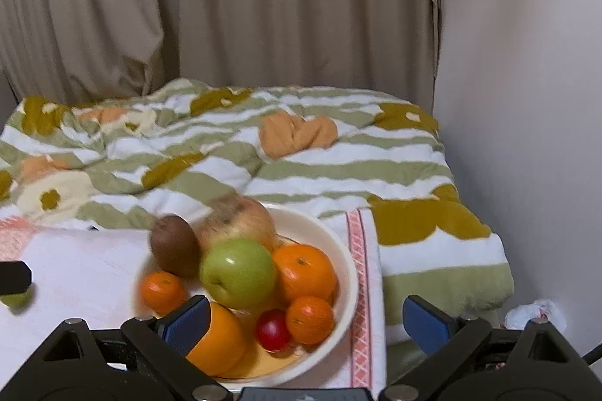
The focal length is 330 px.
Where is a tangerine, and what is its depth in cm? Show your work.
Pixel: (310, 315)
Endpoints: (285, 320), (333, 320)
Size in pixels = 333 - 285 = 48 px
Real size: about 3.4 cm
Depth = focal length * real size / size in pixels = 330 * 3.4 / 48 = 23.4 cm
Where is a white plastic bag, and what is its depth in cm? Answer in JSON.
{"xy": [517, 319], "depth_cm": 52.7}
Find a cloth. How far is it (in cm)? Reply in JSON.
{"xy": [84, 273], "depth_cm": 31.0}
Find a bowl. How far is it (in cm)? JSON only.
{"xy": [259, 368], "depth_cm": 23.2}
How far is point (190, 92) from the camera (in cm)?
114.6
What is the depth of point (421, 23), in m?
1.02
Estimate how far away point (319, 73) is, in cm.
129.6
